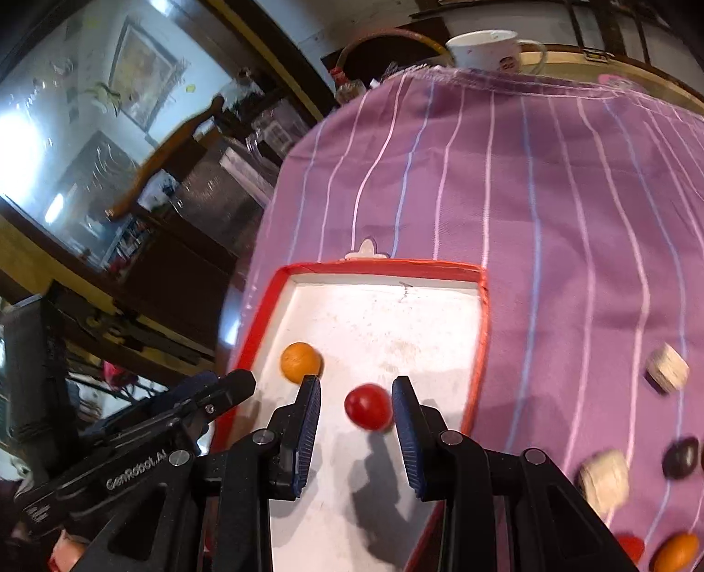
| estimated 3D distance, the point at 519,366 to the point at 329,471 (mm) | 151 |
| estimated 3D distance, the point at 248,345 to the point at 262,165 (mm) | 327 |
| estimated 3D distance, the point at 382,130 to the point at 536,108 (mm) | 212 |
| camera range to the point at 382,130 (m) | 0.321 |
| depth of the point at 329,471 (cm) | 17.4 |
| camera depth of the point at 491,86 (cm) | 27.0 |
